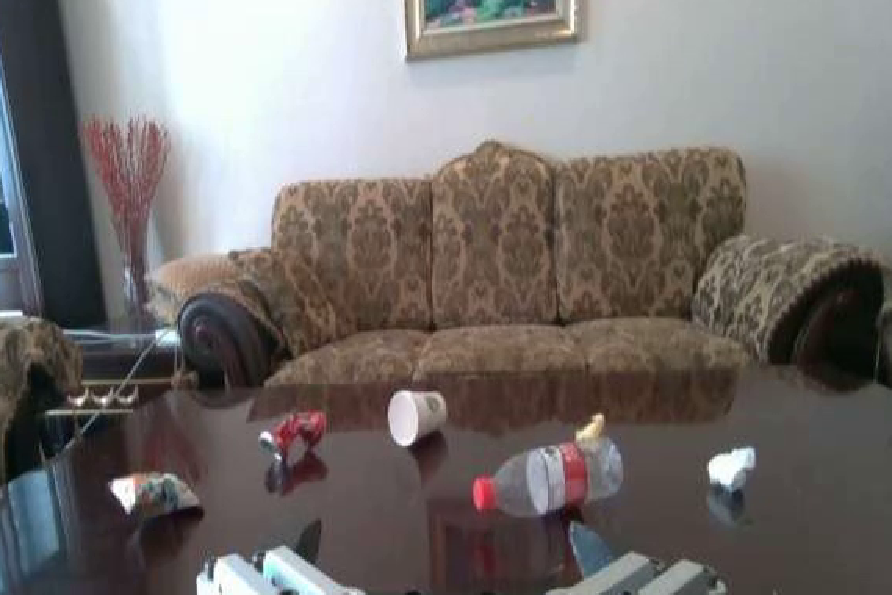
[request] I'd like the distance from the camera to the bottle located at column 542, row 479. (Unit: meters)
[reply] Roughly 0.668 m from the viewpoint.
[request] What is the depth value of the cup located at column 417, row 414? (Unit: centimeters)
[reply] Looks like 90.2 cm.
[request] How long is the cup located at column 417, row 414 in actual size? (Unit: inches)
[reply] It's 4.2 in long.
